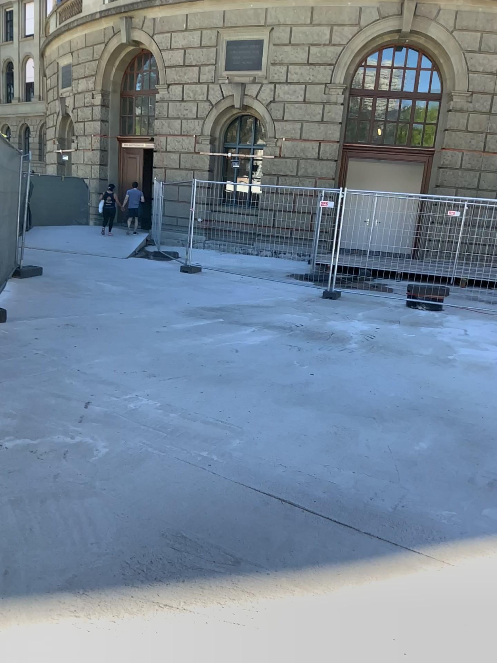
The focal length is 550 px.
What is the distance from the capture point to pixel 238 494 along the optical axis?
270 centimetres

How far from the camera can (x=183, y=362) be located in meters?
4.89

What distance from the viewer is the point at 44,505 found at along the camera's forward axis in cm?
246

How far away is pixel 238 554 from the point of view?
2.24 metres

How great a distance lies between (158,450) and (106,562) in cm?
101

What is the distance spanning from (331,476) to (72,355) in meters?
2.71

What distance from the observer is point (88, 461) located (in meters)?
2.91

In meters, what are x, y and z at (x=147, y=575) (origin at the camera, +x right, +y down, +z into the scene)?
(-0.38, 0.91, 2.07)

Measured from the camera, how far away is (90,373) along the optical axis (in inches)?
172

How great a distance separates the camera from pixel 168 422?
11.6ft

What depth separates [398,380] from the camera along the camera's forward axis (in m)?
4.95

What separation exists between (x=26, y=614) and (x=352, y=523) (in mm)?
1412

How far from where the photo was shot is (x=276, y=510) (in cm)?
259

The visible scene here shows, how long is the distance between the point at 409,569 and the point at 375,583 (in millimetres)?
192

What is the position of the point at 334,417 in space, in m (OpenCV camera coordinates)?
(0.60, 0.62, 3.92)

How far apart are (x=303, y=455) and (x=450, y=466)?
89cm

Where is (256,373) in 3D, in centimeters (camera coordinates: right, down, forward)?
(6, 37, 478)

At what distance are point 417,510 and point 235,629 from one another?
124 cm
